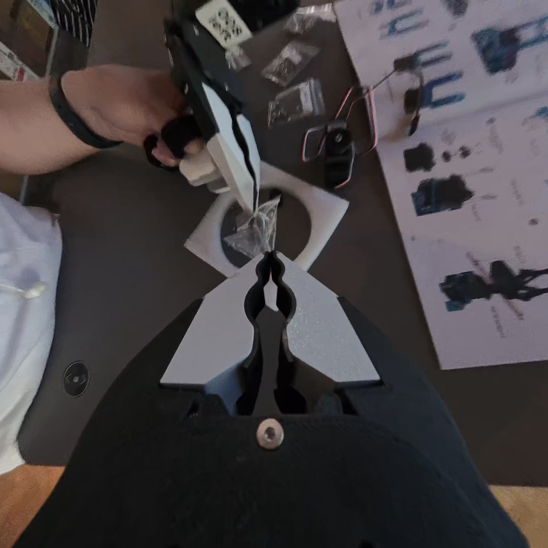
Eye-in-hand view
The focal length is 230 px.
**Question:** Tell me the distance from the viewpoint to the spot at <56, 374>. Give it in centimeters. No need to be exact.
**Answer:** 24 cm

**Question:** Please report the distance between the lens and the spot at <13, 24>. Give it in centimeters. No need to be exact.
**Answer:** 209 cm

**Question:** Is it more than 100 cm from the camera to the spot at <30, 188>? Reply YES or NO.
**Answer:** YES

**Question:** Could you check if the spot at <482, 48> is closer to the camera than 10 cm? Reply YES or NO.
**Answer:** NO

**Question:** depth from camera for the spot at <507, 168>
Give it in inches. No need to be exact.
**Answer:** 8 in

